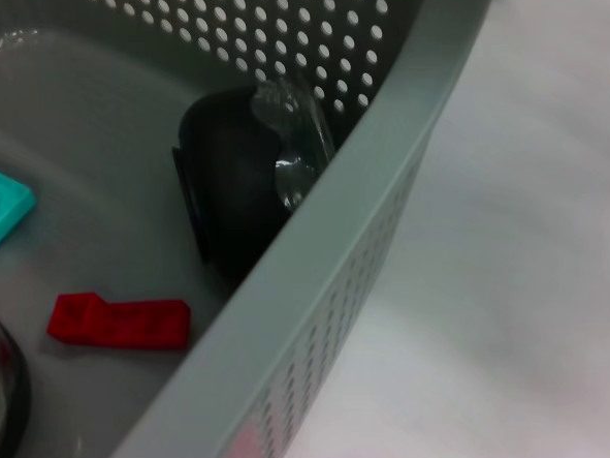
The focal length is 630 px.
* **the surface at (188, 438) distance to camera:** 7.4 centimetres.
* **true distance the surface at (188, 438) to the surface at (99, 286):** 18.8 centimetres.
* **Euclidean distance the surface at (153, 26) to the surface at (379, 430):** 19.4 centimetres.
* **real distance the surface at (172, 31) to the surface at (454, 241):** 15.1 centimetres.
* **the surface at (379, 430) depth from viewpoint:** 22.7 centimetres.
